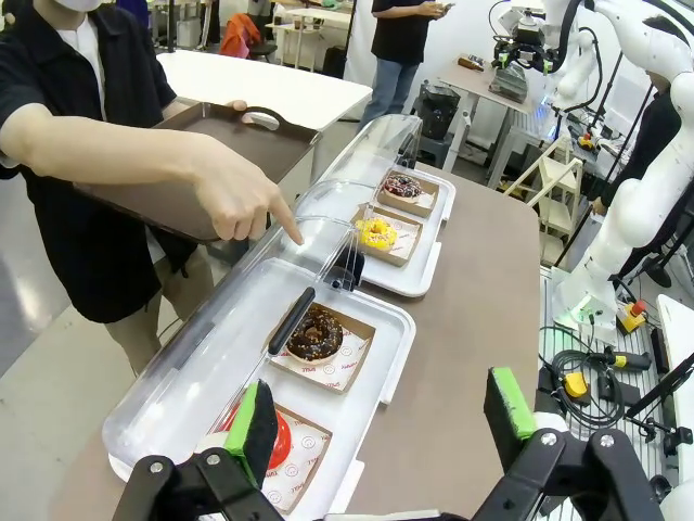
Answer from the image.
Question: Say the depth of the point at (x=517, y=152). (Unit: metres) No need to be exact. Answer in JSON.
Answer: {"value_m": 2.71}

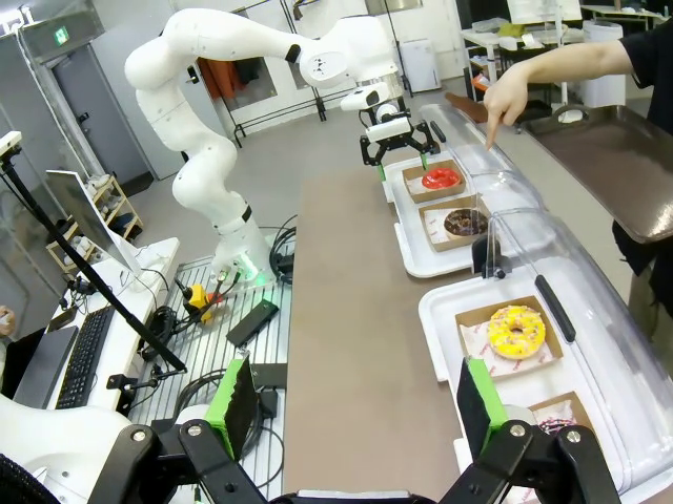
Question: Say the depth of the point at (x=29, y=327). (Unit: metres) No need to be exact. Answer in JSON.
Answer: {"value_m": 2.12}

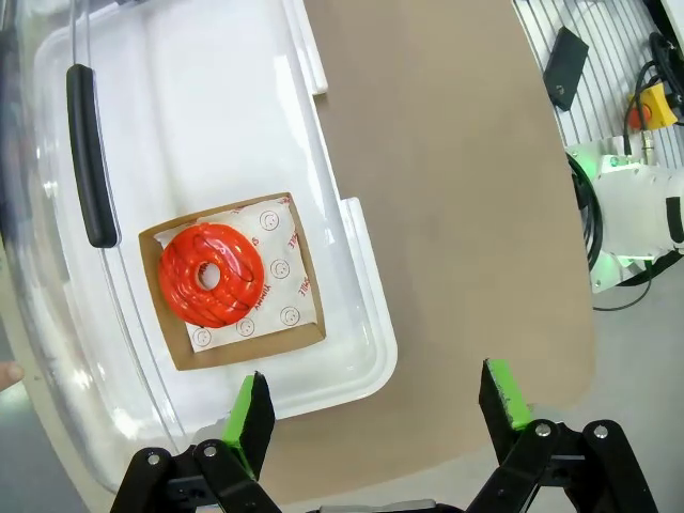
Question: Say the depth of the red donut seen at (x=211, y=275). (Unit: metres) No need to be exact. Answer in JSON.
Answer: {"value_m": 0.32}

